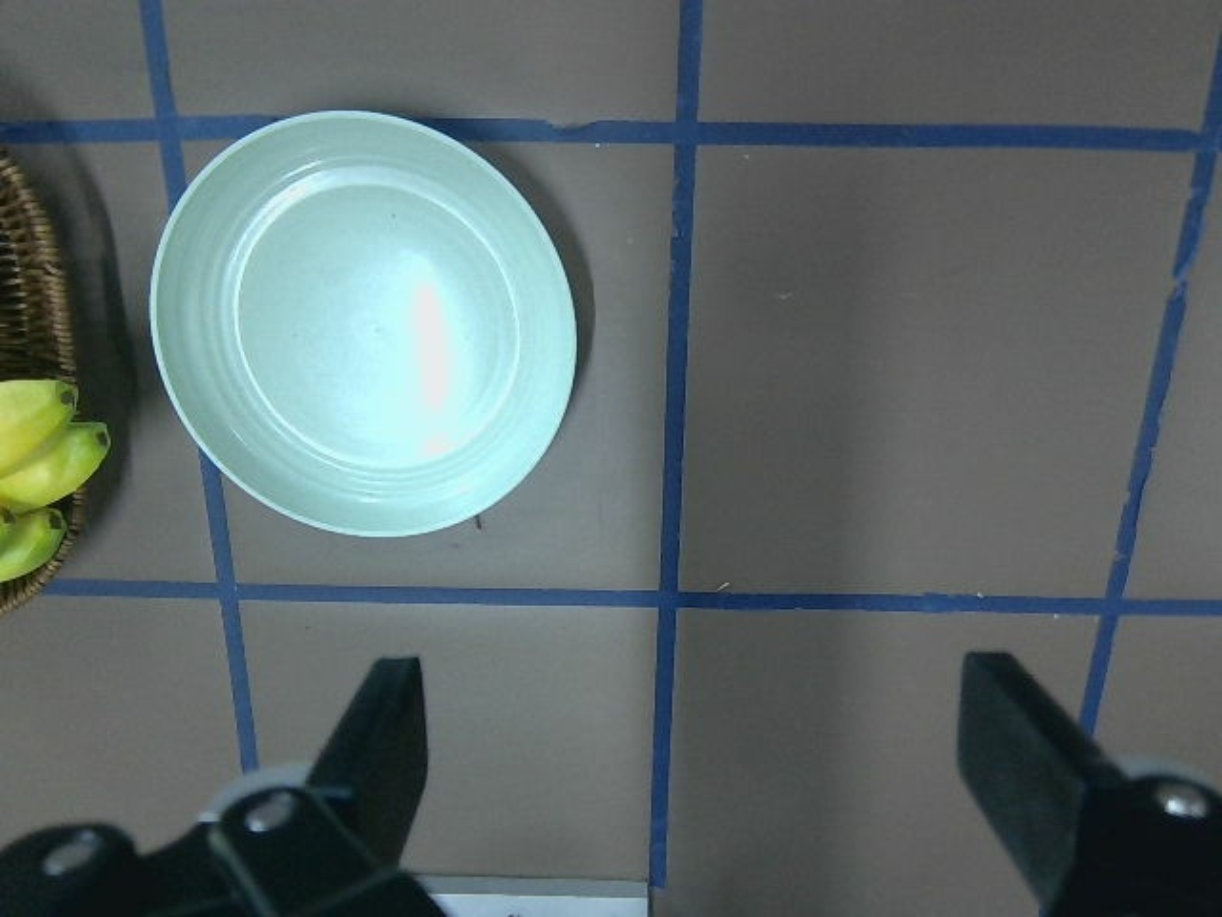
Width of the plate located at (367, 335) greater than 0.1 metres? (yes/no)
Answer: yes
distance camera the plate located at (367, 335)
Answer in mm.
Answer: 429
